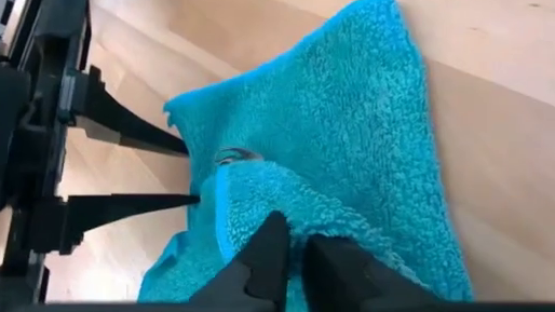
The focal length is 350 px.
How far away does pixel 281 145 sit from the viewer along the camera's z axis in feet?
0.607

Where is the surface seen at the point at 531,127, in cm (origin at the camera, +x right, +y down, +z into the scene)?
(9.2, -1.0, 12.9)

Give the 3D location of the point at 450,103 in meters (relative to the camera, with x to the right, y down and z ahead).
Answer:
(0.071, -0.022, 0.147)

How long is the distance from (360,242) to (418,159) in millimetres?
74

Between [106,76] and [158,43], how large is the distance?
0.084 meters

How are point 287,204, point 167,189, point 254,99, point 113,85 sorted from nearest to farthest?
point 287,204 → point 254,99 → point 167,189 → point 113,85

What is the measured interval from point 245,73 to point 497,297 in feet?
0.527

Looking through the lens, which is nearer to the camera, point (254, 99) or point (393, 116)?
point (393, 116)

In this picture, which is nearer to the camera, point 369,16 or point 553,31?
point 553,31

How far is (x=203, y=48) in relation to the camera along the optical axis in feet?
0.822

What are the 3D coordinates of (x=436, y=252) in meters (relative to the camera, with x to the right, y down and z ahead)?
(0.060, 0.036, 0.133)

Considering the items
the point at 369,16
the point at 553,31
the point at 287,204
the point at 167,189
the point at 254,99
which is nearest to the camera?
the point at 287,204

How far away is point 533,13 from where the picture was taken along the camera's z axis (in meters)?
0.136

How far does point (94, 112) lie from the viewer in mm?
194

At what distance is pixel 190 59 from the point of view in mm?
258

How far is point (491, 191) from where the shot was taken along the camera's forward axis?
13.3 cm

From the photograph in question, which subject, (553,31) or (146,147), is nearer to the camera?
(553,31)

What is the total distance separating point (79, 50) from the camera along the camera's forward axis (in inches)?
7.63

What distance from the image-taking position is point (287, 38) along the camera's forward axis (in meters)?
0.205

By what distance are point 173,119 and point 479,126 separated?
6.77 inches

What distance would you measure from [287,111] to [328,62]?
3.2 centimetres

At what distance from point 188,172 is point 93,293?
0.480ft

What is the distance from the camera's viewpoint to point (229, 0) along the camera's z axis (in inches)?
9.58
